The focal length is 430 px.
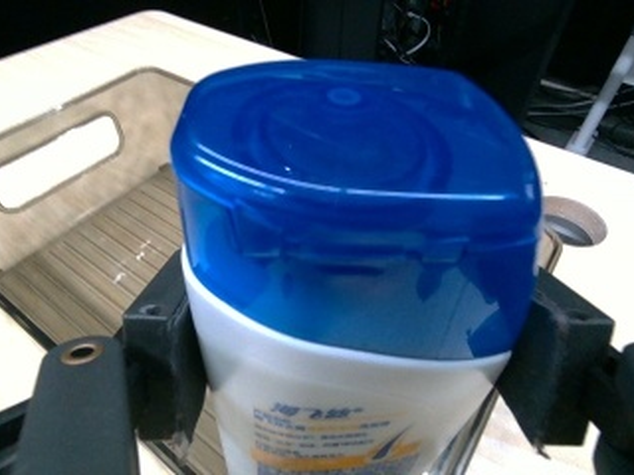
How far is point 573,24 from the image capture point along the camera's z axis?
4.943ft

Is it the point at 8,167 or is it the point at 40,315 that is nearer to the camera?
the point at 40,315

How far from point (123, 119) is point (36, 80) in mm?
220

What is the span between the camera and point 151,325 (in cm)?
6.7

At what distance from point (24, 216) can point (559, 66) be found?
6.020 ft

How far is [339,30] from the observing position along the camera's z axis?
3.853 feet

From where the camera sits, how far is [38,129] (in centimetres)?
22.9

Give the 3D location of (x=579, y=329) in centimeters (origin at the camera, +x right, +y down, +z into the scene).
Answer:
(4.1, 1.4, 6.8)

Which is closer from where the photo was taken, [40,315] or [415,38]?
[40,315]

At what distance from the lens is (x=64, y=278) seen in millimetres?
249

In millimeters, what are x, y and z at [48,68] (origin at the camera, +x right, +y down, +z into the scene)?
(-276, -174, 429)

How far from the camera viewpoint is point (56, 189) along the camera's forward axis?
258mm

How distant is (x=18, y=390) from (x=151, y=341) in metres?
0.189

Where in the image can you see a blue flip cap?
(357, 258)

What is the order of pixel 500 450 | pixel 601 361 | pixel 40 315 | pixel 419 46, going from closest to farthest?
pixel 601 361 < pixel 500 450 < pixel 40 315 < pixel 419 46

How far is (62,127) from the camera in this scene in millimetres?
240

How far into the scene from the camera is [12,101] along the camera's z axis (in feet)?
1.263

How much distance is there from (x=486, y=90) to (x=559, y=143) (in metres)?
0.350
